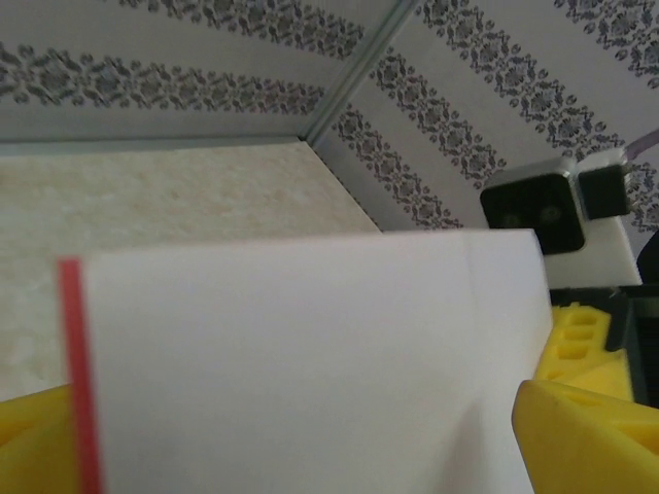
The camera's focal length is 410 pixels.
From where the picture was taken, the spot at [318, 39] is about 68.4 centimeters away.
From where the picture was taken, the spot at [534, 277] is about 15.6 centimeters away.
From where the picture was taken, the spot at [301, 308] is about 6.5 centimeters away.
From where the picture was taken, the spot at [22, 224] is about 39.9 centimeters away.
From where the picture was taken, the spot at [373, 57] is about 77.9 centimeters away.
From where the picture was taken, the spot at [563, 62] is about 60.9 centimeters away.
